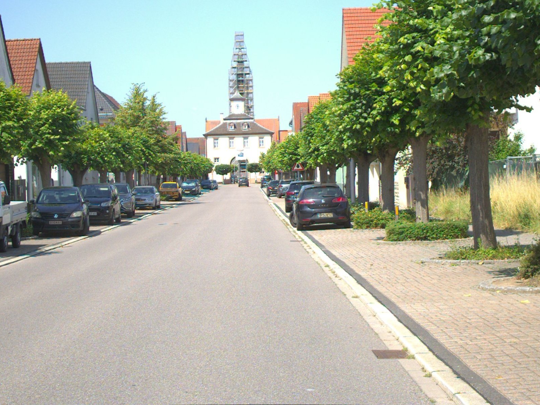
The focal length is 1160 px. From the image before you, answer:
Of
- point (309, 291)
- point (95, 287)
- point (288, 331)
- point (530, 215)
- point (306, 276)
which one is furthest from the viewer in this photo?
point (530, 215)

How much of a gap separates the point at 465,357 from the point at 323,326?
8.25 feet

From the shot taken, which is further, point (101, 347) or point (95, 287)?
point (95, 287)

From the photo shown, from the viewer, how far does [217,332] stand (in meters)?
11.7

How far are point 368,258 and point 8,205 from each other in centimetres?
986

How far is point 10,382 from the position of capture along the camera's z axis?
8902mm

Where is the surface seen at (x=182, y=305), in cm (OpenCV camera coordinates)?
(-109, 127, 1440)

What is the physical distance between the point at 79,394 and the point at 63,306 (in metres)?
6.47

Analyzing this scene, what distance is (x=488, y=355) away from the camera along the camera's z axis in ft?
32.1

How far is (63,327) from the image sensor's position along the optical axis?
12.3m

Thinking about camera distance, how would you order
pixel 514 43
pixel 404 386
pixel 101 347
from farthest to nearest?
pixel 514 43
pixel 101 347
pixel 404 386

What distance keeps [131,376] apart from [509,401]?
2967 mm

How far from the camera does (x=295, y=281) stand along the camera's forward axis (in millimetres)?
17857

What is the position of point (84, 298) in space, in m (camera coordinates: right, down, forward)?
(-2.51, 1.29, 15.61)

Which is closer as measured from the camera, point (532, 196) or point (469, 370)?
point (469, 370)

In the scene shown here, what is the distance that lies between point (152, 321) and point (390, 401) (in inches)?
194

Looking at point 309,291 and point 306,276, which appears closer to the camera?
point 309,291

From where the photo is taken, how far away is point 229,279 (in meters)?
18.2

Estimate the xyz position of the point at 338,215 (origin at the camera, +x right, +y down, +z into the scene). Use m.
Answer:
(2.15, 0.41, 36.39)

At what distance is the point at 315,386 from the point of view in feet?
28.9

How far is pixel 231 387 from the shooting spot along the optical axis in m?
8.60

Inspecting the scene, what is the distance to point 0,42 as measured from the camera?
48.6 metres

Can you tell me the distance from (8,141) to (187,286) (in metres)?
18.4
